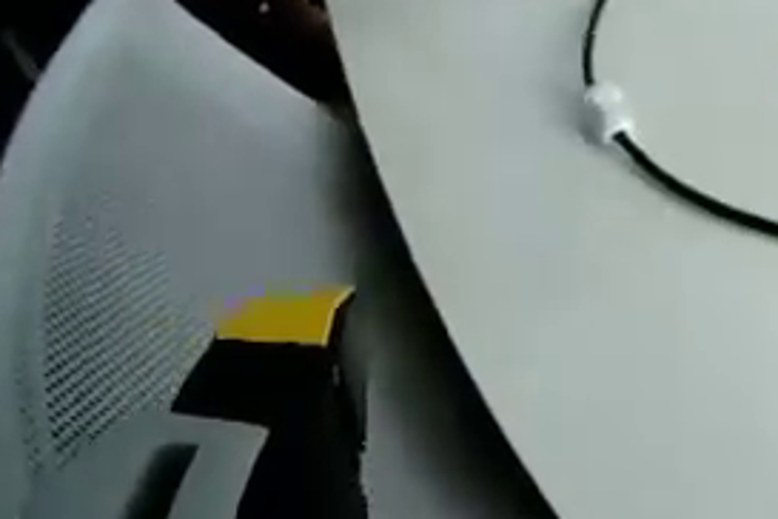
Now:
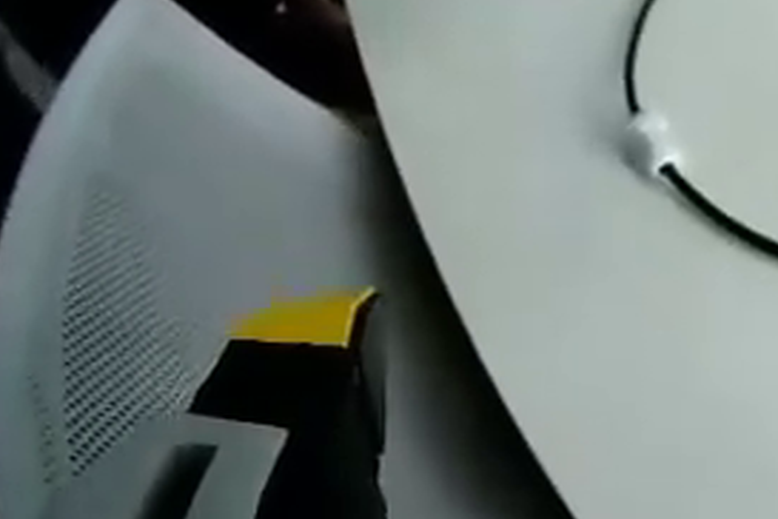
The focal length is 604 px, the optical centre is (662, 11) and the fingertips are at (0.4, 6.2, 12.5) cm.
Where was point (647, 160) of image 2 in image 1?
[600, 128]
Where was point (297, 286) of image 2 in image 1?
[276, 276]
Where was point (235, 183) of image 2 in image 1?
[214, 164]
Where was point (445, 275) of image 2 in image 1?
[419, 262]
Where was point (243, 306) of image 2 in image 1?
[225, 299]
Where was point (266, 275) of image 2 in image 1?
[245, 261]
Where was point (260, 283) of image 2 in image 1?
[240, 270]
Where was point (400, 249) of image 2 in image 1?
[375, 236]
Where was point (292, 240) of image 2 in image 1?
[269, 222]
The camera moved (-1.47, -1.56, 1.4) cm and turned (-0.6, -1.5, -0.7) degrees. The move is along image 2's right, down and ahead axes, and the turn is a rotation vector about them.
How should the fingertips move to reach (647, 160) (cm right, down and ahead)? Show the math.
Same point in image 1: (600, 128)
Lens distortion: small
With the camera's turn undone = (600, 128) rotated by (0.6, 1.5, 0.7) degrees = (615, 121)
Shift in y = 121 - 160 = -39 px
Pixels from centre = 121 - 11 = 110 px
Depth = (focal length * move down - pixels from centre * move ahead) / shift = (604 * (-1.56) - 110 * 1.4) / (-39) = (-942.24 - 154) / (-39) = -1096.24 / (-39) = 28.1 cm
Right of the camera = (x - centre x) * depth / focal length = (647 - 662) * 28.1 / 604 = -0.7 cm
Down from the camera = (y - centre y) * depth / focal length = (160 - 11) * 28.1 / 604 = 6.9 cm
Offset = (right, down, depth) - fingertips = (-0.7, 6.9, 28.1) - (0.4, 6.2, 12.5) = (-1.1, 0.7, 15.6) cm
Would the fingertips close on that exact spot? no
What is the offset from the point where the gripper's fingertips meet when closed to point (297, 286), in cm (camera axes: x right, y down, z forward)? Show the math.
Same point in image 1: (276, 276)
Lens distortion: too large to triangulate
Depth by eye ~ 23.7 cm
Right of the camera ~ -18.1 cm
Down from the camera ~ 13.6 cm
Offset = (right, down, depth) - fingertips = (-18.1, 13.6, 23.7) - (0.4, 6.2, 12.5) = (-18.5, 7.4, 11.2) cm
Would the fingertips close on that exact spot? no
